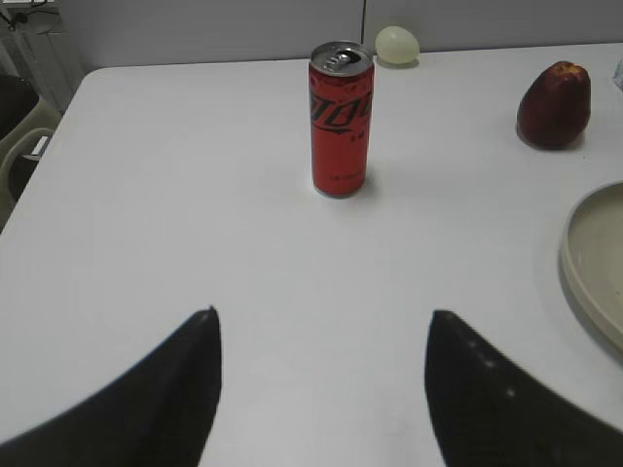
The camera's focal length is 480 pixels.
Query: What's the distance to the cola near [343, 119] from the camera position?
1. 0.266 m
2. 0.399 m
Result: 2.
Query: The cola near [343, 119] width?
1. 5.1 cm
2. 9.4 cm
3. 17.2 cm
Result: 1.
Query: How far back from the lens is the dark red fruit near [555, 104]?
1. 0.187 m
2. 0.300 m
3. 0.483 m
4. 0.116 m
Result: 3.
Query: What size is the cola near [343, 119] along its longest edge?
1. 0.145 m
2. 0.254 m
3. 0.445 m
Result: 1.
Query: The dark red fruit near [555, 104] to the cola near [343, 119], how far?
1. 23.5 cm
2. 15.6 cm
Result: 1.
